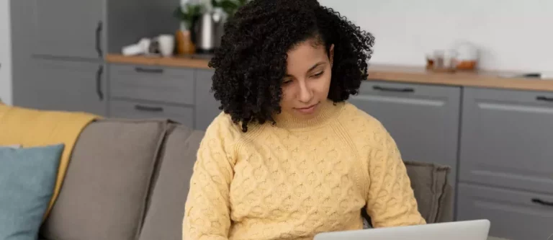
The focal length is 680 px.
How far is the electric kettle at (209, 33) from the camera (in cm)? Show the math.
Endpoints: (216, 8), (203, 53)
Actual size: about 28.0 cm
Size in the image = sqrt((216 - 203)^2 + (53 - 8)^2) = 47 px
Depth = focal length * actual size / size in the image = 680 * 28.0 / 47 = 405.1 cm
